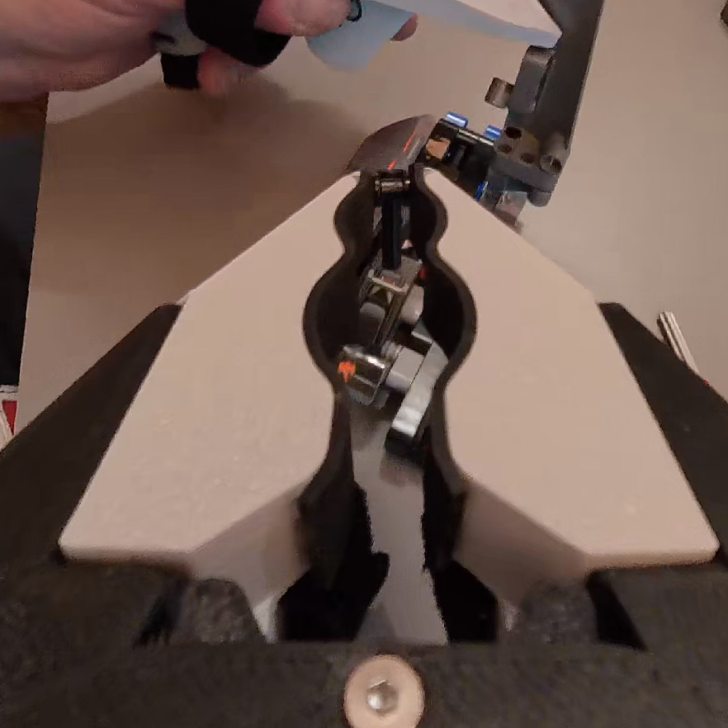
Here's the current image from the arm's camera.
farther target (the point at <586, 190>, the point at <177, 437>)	point at <586, 190>
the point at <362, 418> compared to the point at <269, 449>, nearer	point at <269, 449>
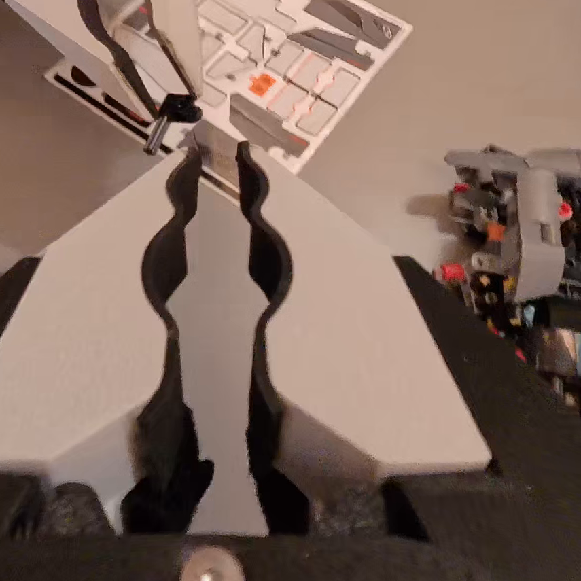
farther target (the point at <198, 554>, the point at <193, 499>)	point at <193, 499>
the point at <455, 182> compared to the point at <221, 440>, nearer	point at <221, 440>
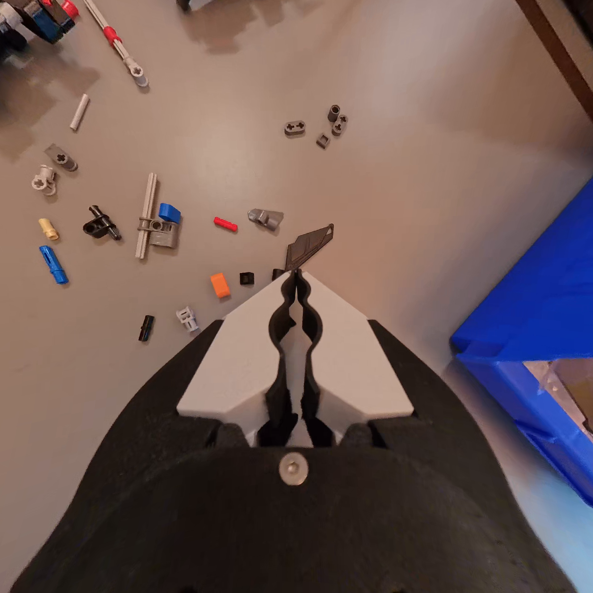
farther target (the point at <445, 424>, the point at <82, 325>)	point at <82, 325>
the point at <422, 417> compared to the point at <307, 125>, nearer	point at <422, 417>
